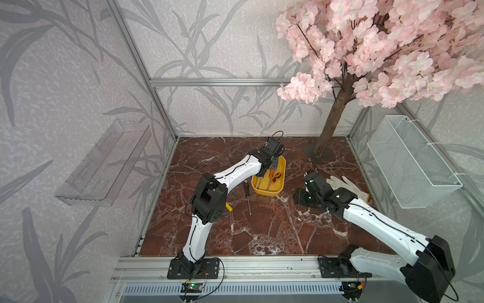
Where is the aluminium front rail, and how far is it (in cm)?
(231, 268), 76.2 cm
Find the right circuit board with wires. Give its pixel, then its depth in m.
(353, 290), 0.726 m
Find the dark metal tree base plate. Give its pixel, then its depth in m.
(329, 155), 1.126 m
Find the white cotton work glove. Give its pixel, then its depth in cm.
(334, 183), 99.8 cm
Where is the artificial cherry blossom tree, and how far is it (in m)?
(390, 54), 0.565 m
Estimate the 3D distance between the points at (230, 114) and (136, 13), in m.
0.612
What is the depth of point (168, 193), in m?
0.972
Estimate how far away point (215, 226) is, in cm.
86.4
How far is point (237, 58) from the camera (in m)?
0.892
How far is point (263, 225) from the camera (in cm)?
86.6
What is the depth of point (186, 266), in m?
0.644
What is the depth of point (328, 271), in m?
0.740
